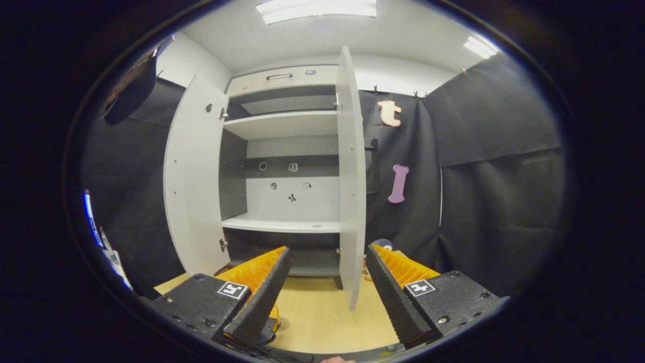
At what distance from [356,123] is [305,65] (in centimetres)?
55.8

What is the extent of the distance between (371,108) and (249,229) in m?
1.214

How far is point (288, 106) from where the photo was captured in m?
0.731

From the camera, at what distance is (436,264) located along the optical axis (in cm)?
91.9

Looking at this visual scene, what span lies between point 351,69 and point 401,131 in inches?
37.34

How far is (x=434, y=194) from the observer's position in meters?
1.017

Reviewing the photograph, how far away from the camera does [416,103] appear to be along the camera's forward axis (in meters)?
1.034

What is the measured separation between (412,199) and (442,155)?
0.453 m

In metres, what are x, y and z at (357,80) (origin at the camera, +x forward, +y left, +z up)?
(1.122, -0.302, 1.052)

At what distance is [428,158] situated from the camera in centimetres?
101.6

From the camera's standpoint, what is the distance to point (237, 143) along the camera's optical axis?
699mm

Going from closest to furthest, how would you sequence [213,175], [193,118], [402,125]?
[193,118]
[213,175]
[402,125]

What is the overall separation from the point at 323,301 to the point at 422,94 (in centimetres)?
184.2

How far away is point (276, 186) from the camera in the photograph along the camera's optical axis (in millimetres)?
853

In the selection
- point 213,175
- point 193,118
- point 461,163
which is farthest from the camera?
point 461,163

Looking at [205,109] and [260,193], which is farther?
[260,193]

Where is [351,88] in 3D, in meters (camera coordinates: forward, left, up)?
(0.277, -0.060, 0.228)

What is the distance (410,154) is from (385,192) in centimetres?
38.3

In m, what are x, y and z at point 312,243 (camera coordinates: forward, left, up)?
(0.930, 0.069, -0.402)

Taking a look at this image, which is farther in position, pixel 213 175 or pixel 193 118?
pixel 213 175

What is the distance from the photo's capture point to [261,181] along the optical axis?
850mm

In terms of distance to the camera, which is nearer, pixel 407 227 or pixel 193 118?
pixel 193 118

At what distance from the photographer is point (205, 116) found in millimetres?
406
